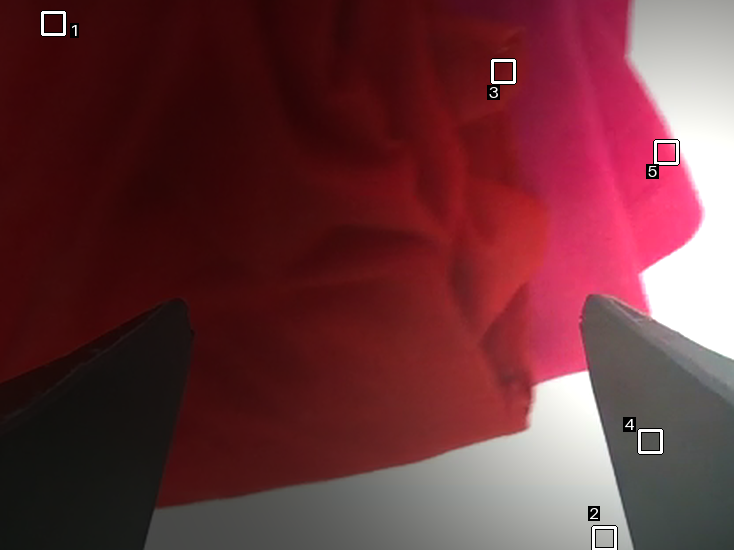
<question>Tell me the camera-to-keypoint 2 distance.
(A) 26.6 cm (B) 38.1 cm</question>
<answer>(A) 26.6 cm</answer>
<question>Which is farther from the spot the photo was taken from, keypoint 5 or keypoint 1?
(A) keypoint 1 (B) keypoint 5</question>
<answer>(B) keypoint 5</answer>
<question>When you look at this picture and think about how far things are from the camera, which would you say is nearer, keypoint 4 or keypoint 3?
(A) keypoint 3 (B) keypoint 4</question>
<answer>(B) keypoint 4</answer>
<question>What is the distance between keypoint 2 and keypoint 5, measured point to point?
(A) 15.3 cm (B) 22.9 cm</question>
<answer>(A) 15.3 cm</answer>
